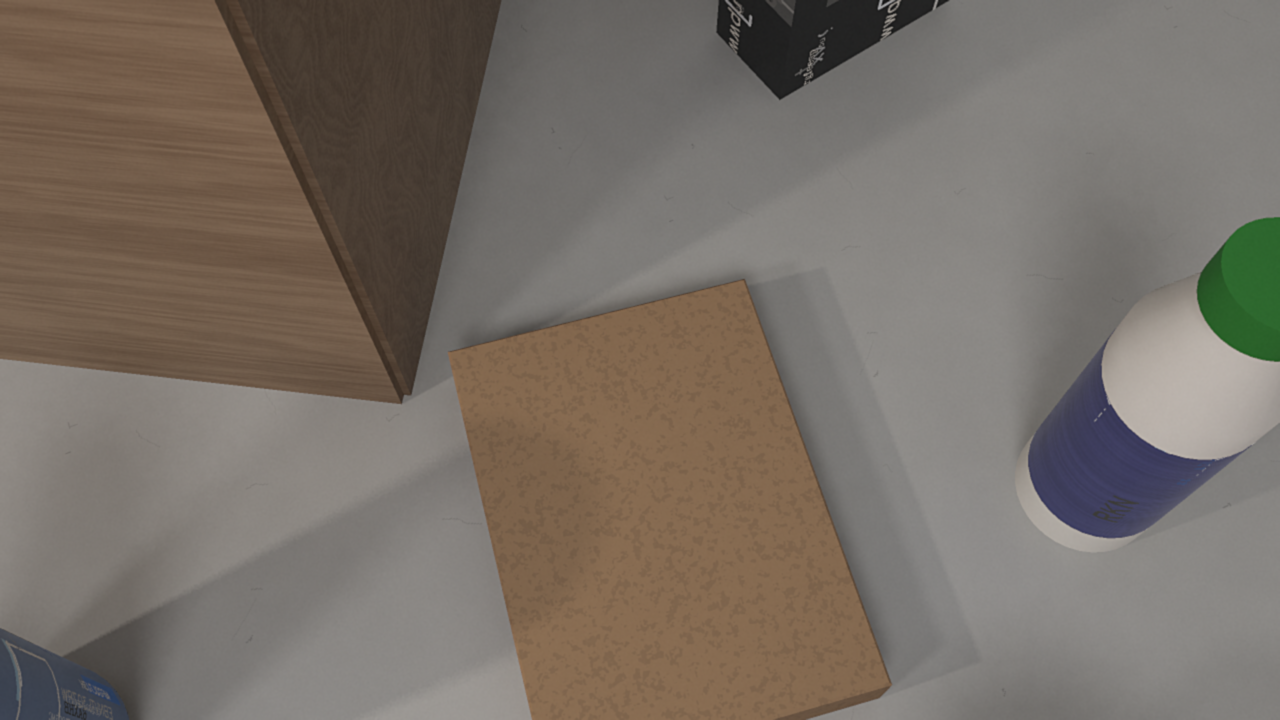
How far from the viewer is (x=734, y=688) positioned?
1.092 ft

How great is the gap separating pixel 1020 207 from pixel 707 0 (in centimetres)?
14.9

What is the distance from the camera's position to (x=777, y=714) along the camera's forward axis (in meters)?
0.33

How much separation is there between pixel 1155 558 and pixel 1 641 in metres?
0.33

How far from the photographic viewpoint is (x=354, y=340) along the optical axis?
355 millimetres

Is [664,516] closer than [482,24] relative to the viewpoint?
Yes

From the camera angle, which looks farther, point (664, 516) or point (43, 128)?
point (664, 516)

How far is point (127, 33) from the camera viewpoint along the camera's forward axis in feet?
0.78

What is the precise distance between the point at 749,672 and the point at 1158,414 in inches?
5.12

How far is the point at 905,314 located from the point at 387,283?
0.582ft

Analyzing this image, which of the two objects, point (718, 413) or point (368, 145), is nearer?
point (368, 145)

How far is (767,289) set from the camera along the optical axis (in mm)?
415

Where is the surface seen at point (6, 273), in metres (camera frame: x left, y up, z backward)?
(0.184, 0.025, -0.344)

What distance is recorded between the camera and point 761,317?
41.0 centimetres

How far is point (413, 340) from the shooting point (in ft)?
1.29

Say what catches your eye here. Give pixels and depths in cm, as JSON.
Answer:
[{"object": "box", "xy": [662, 520], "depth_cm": 35.5}]

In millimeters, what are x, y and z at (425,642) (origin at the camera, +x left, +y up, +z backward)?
(66, -87, -362)

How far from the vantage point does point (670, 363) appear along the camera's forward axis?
1.238 ft
